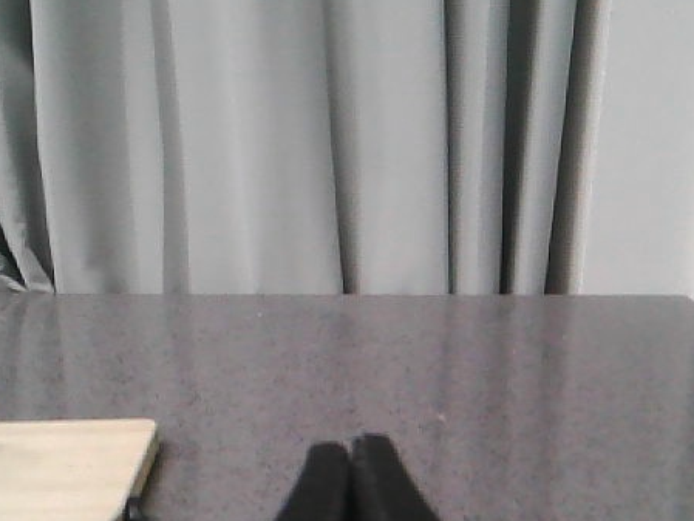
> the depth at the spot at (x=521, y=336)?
Approx. 26.1 inches.
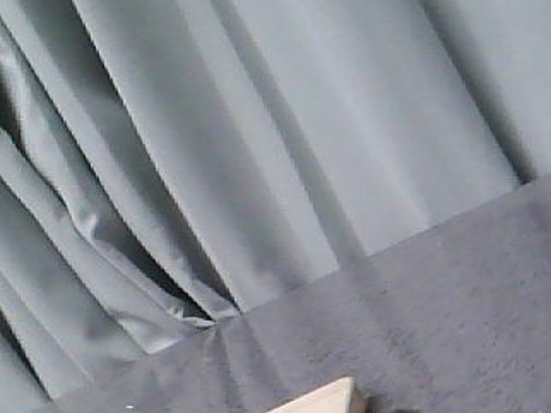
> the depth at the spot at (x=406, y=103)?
Approx. 28.6 inches.
